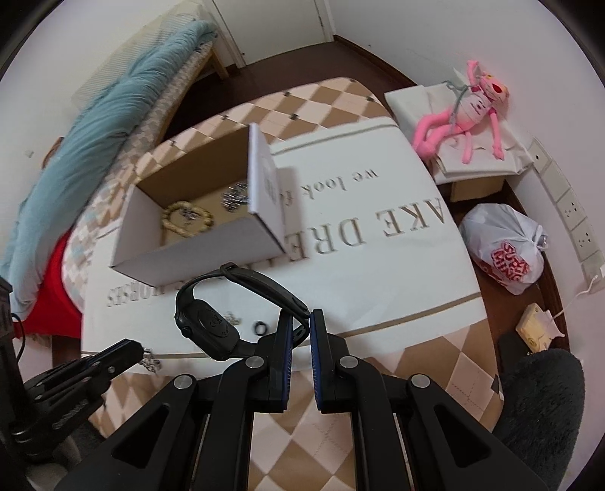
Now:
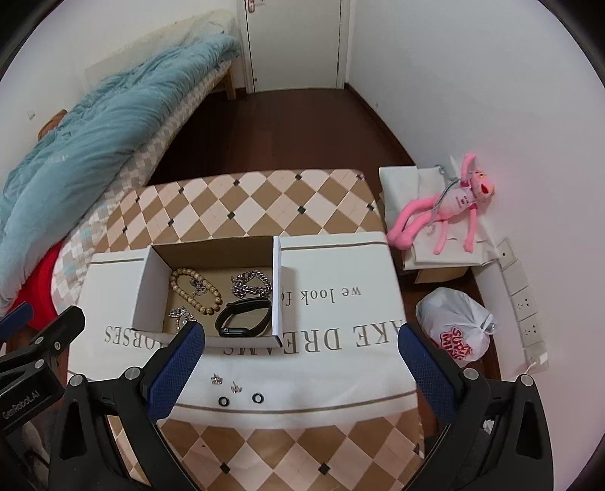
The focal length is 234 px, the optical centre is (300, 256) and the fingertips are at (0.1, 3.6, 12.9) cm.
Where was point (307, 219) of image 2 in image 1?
[301, 122]
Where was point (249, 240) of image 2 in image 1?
[226, 140]
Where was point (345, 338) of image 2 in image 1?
[368, 229]
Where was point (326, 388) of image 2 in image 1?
[352, 300]
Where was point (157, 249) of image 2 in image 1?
[141, 186]
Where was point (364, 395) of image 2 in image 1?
[409, 306]
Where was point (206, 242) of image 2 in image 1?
[183, 157]
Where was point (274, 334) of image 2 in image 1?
[252, 211]
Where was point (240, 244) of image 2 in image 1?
[219, 149]
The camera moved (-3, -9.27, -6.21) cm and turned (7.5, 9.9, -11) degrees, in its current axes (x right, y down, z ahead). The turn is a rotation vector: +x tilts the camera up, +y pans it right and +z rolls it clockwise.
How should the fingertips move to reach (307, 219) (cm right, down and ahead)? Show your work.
Match in image 1: (301, 122)
Lens distortion: too large to triangulate
Depth by eye ≈ 37.7 cm
Right of the camera = (x - centre x) × depth / focal length = (307 - 300) × 37.7 / 234 = 1.1 cm
Down from the camera = (y - centre y) × depth / focal length = (219 - 256) × 37.7 / 234 = -6.0 cm
Offset = (right, down, depth) - fingertips = (1.1, -6.0, 37.7) - (0.1, 3.6, 12.9) = (1.0, -9.6, 24.8) cm
If I closed now, would that point be between the fingertips? no
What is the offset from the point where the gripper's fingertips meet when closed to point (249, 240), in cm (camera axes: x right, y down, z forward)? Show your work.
Match in image 1: (226, 140)
Lens distortion: too large to triangulate
Depth by eye ≈ 27.9 cm
Right of the camera ≈ -6.2 cm
Down from the camera ≈ -2.0 cm
Offset = (right, down, depth) - fingertips = (-6.2, -2.0, 27.9) - (0.1, 3.6, 12.9) = (-6.3, -5.6, 15.0) cm
If I closed now, would that point be between the fingertips? no
